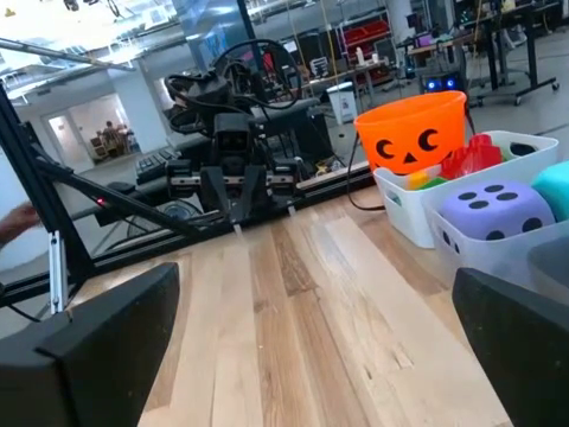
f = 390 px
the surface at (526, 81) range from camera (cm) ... 489.9
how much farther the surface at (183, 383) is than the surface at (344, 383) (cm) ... 5.9
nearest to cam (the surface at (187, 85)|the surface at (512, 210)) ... surface at (512, 210)
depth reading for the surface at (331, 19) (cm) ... 437.1
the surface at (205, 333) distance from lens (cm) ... 44.8
